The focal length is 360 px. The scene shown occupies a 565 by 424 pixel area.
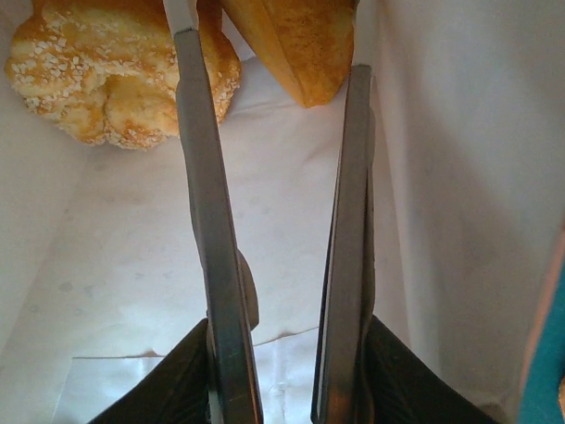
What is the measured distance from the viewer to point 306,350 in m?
0.25

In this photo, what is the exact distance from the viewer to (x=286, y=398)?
0.25 meters

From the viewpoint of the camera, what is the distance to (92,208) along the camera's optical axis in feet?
1.01

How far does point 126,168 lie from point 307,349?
8.08 inches

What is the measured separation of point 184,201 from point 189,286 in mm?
68

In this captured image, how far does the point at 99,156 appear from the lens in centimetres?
30.7

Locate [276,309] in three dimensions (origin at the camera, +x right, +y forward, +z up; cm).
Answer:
(-0.5, 26.6, -7.2)

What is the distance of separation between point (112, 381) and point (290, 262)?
16.9 centimetres

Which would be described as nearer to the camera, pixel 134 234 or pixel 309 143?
pixel 309 143

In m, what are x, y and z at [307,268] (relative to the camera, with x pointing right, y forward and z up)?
(0.018, 0.264, -0.041)

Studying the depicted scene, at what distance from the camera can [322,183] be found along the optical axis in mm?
263

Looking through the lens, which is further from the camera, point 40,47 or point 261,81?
point 261,81

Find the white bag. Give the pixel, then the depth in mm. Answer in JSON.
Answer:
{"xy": [287, 219], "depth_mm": 270}

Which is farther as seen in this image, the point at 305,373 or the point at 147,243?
the point at 147,243

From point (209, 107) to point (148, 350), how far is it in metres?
0.25

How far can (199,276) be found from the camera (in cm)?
28.2

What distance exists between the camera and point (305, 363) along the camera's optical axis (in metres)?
0.25

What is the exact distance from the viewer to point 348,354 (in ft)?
0.24
